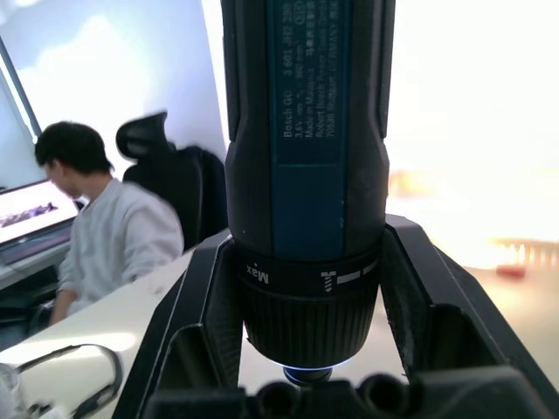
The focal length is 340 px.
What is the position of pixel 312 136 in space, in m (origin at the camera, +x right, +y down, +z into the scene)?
(0.006, -0.013, 0.064)

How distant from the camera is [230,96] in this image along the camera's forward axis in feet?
0.23

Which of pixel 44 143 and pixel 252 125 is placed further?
pixel 44 143

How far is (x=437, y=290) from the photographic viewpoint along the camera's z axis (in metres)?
0.06

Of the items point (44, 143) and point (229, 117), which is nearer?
point (229, 117)

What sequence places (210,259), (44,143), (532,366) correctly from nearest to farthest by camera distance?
(532,366), (210,259), (44,143)

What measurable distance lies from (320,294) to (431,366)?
0.081 feet

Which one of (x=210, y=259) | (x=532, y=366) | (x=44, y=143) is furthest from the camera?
(x=44, y=143)

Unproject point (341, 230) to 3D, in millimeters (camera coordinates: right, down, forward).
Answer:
(12, 5, 70)

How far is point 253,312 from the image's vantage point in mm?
83

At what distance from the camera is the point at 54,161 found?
94.4 centimetres

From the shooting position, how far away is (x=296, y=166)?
6.6 cm

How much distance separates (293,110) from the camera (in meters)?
0.06

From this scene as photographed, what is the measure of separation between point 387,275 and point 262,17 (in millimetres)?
59

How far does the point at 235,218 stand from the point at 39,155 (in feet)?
3.65

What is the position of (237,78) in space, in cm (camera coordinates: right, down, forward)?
(-0.9, -2.5, 6.6)

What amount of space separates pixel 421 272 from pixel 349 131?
2.9cm

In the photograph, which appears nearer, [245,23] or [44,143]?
[245,23]

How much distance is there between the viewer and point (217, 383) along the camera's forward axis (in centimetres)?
6.5

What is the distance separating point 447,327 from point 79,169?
1.09 m

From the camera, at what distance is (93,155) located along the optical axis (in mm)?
973

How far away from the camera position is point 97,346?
1.537ft
